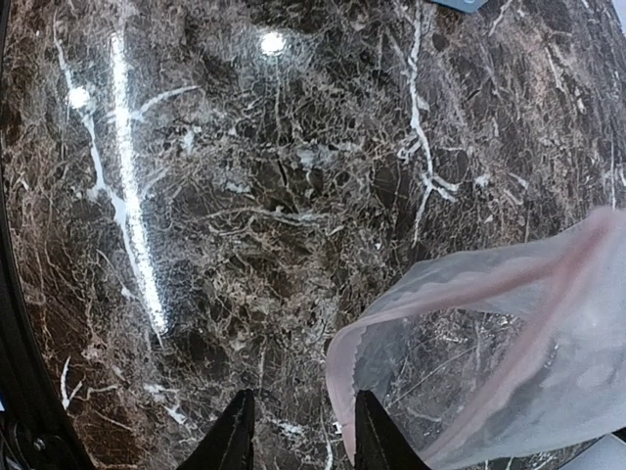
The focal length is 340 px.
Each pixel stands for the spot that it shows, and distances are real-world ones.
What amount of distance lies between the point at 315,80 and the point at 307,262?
0.12 meters

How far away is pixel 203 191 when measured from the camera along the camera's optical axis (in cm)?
21.2

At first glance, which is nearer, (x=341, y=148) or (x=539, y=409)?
(x=341, y=148)

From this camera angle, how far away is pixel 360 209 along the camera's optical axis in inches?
8.81

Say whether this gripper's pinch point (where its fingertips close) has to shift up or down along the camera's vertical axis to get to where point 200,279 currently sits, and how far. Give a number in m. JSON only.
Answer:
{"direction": "up", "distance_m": 0.022}

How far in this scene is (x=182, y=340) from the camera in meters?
0.22

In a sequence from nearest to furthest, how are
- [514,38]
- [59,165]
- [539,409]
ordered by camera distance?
[59,165]
[514,38]
[539,409]

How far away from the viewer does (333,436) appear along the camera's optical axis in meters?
0.24

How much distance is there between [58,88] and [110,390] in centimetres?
23.9

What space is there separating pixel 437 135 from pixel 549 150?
0.12 meters

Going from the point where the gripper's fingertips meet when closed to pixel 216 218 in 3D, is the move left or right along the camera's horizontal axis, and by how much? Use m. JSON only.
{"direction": "left", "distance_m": 0.058}

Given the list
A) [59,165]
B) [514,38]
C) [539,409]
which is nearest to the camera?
[59,165]

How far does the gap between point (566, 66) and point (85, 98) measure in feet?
1.41

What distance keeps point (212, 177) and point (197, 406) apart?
17.0 centimetres

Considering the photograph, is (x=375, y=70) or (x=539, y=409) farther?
(x=539, y=409)

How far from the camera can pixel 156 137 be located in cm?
20.6

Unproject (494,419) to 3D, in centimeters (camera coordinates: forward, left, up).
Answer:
(25.5, -18.5, -17.8)

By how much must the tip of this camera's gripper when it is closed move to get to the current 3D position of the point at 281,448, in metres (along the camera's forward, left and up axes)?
(0.141, 0.019, -0.121)

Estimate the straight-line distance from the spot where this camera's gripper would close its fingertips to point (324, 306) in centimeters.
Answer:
13.4

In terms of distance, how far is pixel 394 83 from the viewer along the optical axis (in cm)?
21.9

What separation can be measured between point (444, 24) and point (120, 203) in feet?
0.93

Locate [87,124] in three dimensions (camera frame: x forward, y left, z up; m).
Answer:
(0.199, 0.157, 0.080)

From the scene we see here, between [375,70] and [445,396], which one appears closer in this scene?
[375,70]

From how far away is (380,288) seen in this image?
0.755 feet

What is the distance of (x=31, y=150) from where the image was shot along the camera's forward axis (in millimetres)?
194

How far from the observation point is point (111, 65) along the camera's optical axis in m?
0.20

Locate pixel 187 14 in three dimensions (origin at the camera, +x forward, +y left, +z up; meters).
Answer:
(0.199, 0.086, 0.162)
